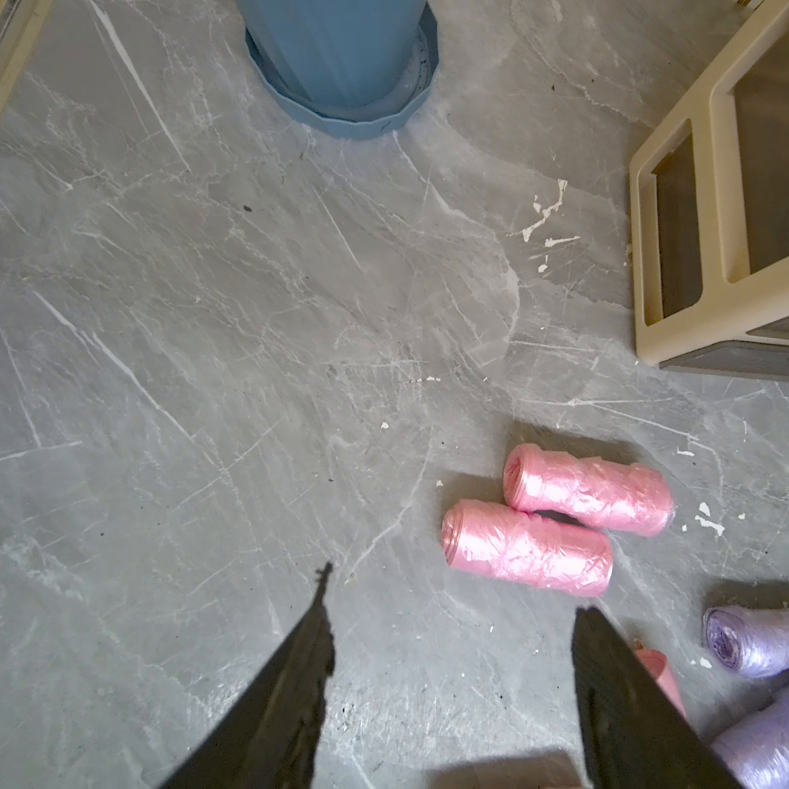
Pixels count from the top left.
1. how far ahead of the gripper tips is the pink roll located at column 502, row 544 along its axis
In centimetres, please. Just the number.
12.5
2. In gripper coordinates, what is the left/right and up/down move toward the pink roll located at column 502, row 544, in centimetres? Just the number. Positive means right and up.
[3.2, -10.4]
